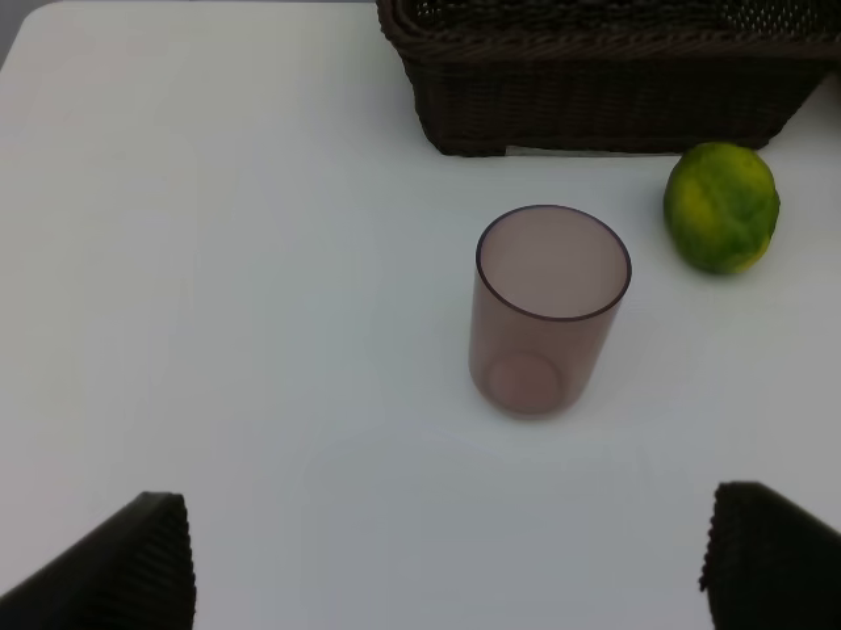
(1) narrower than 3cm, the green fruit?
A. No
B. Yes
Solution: A.
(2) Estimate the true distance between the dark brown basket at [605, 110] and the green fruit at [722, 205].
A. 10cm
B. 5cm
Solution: A.
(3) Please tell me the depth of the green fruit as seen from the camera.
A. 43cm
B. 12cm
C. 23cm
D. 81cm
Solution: A.
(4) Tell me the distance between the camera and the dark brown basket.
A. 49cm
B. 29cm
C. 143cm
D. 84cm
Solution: A.
